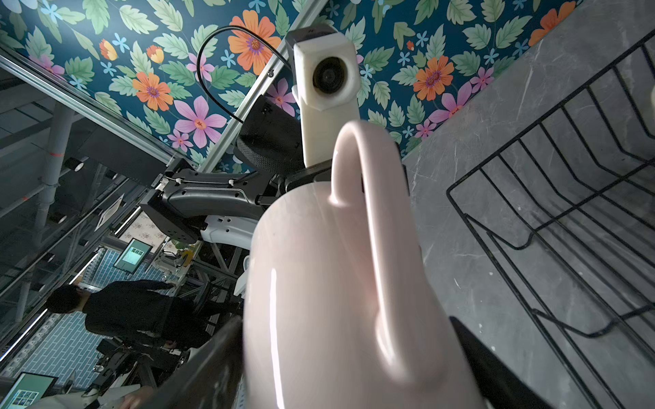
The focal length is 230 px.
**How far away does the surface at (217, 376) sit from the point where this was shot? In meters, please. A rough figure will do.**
0.08 m

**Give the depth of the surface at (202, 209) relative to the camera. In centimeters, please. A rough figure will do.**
34 cm

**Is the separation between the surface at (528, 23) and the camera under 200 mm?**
nope

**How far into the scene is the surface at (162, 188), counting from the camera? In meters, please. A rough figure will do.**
0.34 m

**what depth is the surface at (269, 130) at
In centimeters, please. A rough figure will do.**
22 cm

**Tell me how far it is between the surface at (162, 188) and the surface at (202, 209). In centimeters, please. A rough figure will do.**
7 cm

